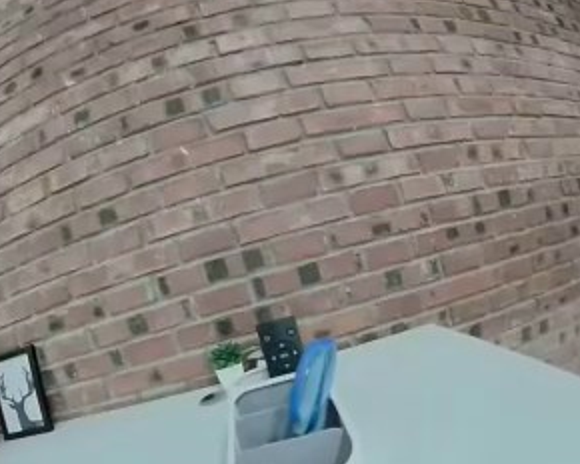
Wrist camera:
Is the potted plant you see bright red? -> No, it's green.
Checking: how far is the container at pixel column 293, row 451 from my camera right now? Answer in centimetres. A rough figure will do. Number only. -> 19
What's the distance from my viewpoint to the spot at pixel column 311, row 385? Answer in centimetres. A rough figure will do. Number only. -> 21
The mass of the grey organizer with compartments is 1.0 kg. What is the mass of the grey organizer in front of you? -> The grey organizer has a mass of 1.0 kg.
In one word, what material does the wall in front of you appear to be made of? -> Brick
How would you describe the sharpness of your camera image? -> Slightly soft and blurry
